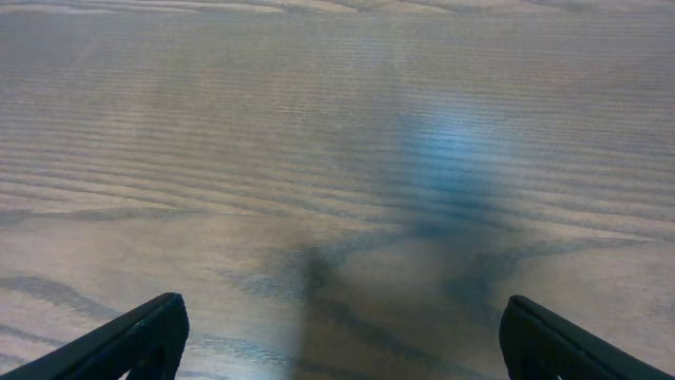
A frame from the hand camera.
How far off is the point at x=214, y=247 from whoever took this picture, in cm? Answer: About 20 cm.
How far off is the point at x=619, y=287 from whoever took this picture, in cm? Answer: About 17 cm.
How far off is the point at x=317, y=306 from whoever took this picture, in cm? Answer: About 18 cm.
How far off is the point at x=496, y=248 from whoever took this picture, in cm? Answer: About 19 cm.
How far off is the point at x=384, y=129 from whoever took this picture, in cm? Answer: About 23 cm.
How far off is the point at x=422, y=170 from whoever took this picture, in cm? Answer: About 21 cm.
